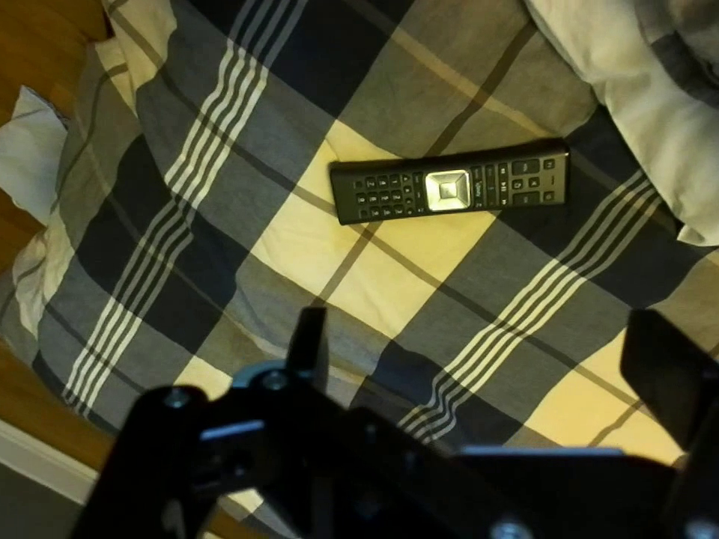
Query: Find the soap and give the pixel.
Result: No soap visible
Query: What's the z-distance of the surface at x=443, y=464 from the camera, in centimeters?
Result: Approx. 8.3 cm
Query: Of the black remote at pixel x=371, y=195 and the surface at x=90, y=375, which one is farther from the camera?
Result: The surface at x=90, y=375
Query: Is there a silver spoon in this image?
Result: No
